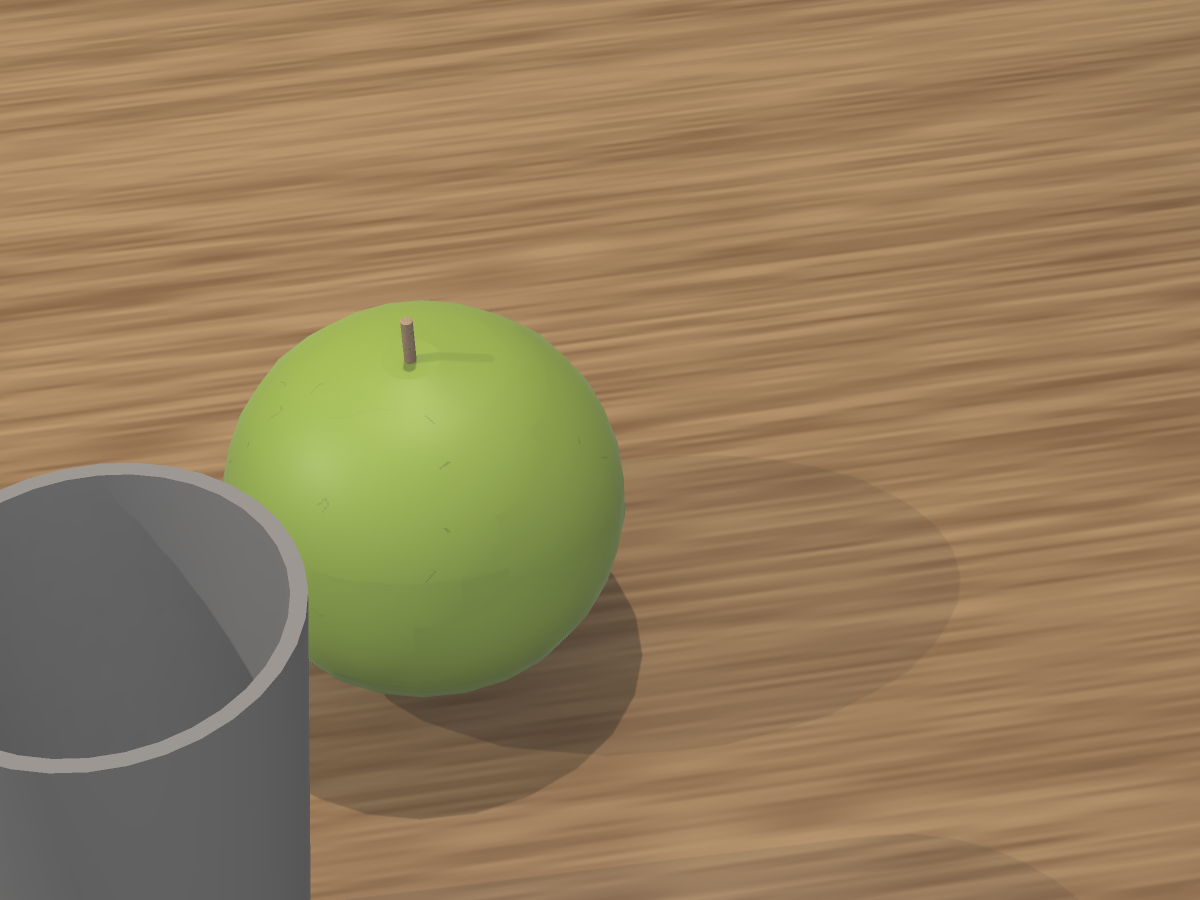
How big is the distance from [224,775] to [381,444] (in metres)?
0.115

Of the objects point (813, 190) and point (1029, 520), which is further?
point (813, 190)

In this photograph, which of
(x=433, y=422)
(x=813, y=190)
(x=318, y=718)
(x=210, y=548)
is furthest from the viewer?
(x=813, y=190)

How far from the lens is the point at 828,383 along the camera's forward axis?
711 millimetres

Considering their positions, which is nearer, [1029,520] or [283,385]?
[283,385]

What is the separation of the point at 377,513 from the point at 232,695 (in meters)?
0.055

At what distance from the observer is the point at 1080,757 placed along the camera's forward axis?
0.625 m

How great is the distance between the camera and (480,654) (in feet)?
1.991

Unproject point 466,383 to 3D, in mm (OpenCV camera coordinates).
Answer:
(-27, -13, 602)

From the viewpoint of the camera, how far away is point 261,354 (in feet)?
2.379

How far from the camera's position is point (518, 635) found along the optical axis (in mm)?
607

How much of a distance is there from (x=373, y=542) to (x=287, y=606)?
7.7 centimetres

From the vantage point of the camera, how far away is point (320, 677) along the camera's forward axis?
648 mm

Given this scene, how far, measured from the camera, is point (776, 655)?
648 millimetres

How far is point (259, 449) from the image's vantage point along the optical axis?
1.992 feet

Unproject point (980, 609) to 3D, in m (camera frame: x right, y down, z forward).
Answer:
(0.082, 0.035, 0.656)

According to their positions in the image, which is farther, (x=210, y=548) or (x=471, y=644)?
(x=471, y=644)

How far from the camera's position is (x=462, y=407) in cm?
59.8

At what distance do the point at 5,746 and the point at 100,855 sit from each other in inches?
2.32

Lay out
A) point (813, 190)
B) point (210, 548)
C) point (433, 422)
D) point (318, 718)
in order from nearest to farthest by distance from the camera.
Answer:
point (210, 548)
point (433, 422)
point (318, 718)
point (813, 190)

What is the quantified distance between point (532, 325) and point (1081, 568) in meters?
0.149

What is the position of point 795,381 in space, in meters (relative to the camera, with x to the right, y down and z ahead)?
(0.046, -0.016, 0.712)

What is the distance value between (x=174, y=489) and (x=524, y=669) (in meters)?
0.121
